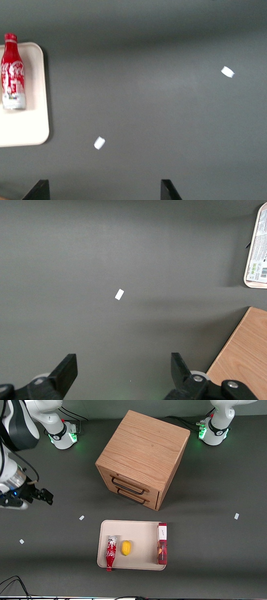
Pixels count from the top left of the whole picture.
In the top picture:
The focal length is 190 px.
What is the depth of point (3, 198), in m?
0.509
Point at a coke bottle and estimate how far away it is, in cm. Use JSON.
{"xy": [12, 73], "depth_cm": 46.5}
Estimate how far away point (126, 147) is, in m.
0.495
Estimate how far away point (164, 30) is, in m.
0.492
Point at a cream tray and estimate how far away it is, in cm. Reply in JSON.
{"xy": [0, 127], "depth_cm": 50.8}
